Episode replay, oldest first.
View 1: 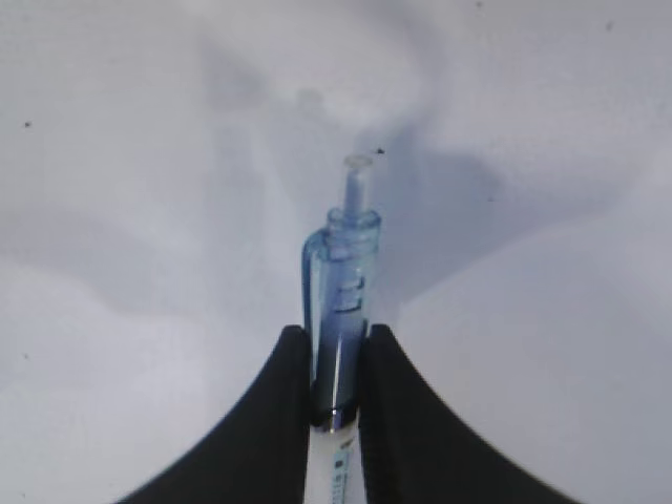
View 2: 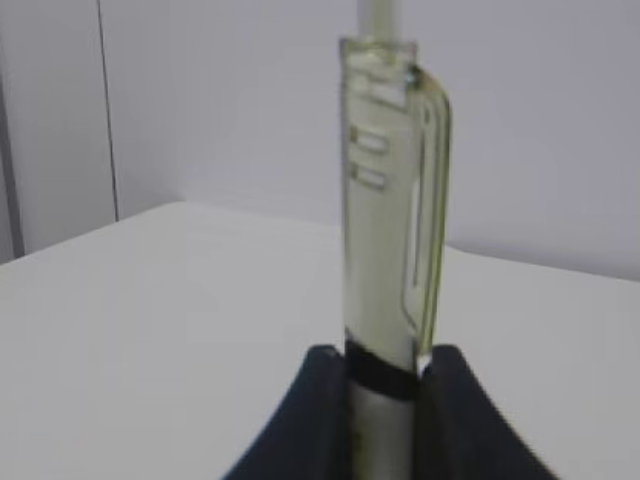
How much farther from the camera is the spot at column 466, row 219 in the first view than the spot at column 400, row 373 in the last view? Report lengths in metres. 0.022
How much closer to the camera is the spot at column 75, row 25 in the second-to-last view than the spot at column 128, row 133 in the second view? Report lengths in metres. 1.048
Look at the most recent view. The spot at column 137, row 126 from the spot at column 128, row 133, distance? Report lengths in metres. 0.022
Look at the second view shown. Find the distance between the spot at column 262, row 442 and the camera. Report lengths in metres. 0.090
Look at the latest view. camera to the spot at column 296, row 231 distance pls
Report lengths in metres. 0.994
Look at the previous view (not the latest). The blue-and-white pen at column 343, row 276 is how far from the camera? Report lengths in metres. 0.104
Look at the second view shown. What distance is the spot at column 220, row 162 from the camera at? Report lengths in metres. 1.091
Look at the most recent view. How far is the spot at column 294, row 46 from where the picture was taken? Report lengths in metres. 0.972
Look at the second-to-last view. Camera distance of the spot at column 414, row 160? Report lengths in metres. 0.125
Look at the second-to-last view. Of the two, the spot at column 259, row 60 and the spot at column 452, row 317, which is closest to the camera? spot at column 259, row 60
